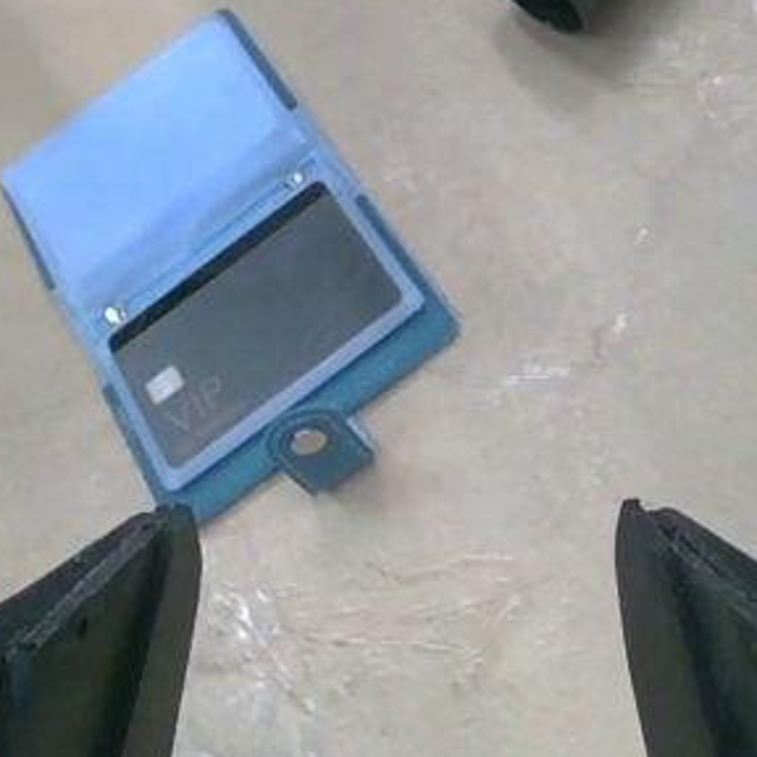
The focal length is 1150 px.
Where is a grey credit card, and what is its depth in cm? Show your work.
Pixel: (290, 293)
Edges: (135, 406), (365, 239)
Size in pixels = √((365 − 135)² + (406 − 239)²) = 284 px
Physical size ≈ 8.7 cm
Distance from the camera = focal length × physical size ÷ size in pixels = 1150 × 8.7 ÷ 284 = 35.2 cm
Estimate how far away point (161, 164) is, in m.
0.379
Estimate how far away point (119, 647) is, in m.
0.106
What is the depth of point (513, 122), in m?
0.357
